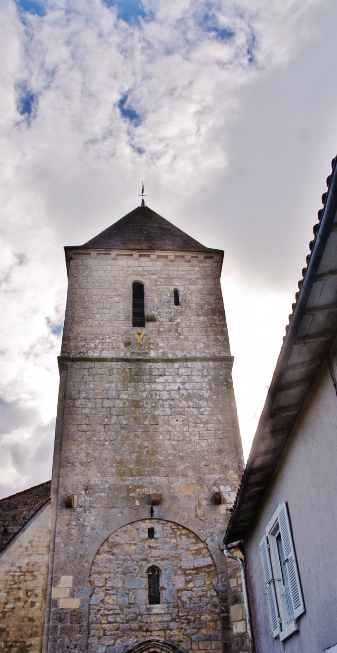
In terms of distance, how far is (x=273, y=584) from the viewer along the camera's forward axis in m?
5.88

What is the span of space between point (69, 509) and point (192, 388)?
3533mm

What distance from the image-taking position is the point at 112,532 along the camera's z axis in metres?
9.55

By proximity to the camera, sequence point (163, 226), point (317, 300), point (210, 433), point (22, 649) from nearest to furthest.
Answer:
1. point (317, 300)
2. point (22, 649)
3. point (210, 433)
4. point (163, 226)

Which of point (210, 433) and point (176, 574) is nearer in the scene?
point (176, 574)

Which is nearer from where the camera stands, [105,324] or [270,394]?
[270,394]

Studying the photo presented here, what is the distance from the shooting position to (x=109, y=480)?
1013 cm

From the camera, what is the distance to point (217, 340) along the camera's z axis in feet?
40.7

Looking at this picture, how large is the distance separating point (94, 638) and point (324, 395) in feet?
21.1

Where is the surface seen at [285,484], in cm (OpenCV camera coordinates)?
(121, 164, 557)

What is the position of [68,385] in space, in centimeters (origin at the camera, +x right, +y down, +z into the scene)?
(-211, 124, 1134)

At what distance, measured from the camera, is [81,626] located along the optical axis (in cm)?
856

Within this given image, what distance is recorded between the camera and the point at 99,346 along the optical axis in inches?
473

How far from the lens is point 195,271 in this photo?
14102 mm

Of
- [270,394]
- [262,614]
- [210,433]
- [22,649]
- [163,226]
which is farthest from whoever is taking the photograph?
[163,226]

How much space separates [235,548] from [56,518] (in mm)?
3217

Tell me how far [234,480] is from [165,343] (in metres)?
3.48

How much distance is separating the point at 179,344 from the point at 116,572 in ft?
16.5

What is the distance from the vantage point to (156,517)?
9.80 m

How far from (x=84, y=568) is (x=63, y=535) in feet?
2.25

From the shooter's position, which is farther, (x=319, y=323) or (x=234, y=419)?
(x=234, y=419)

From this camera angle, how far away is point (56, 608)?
28.5ft

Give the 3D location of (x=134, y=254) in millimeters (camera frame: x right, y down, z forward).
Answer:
(-896, -1914, 14219)
